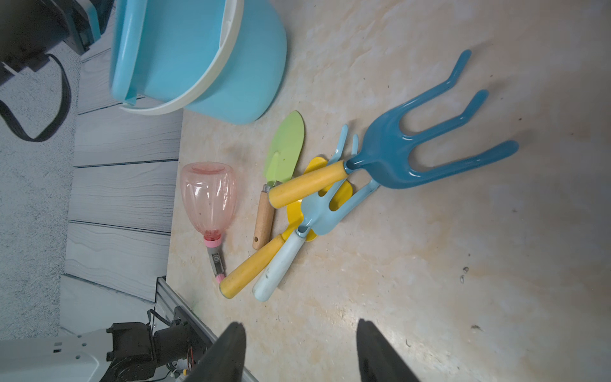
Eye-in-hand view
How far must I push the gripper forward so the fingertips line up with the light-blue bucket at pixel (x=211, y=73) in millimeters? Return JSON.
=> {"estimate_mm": 187}
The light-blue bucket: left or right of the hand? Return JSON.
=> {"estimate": "left"}
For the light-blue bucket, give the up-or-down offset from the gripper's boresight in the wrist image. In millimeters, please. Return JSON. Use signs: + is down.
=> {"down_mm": -100}
